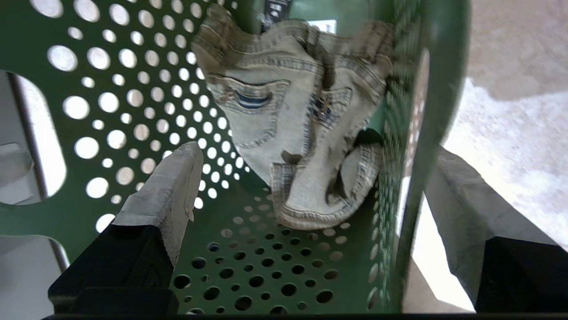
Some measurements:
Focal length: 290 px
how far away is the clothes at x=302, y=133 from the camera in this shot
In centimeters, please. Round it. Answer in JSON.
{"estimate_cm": 41}
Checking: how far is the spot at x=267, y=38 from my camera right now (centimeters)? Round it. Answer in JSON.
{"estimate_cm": 39}
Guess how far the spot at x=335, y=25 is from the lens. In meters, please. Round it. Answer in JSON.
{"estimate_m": 0.40}
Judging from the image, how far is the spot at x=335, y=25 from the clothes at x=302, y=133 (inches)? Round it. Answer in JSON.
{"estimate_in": 6}
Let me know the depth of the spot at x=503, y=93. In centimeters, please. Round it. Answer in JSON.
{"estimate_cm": 36}
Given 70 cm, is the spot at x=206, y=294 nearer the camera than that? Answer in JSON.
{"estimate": true}
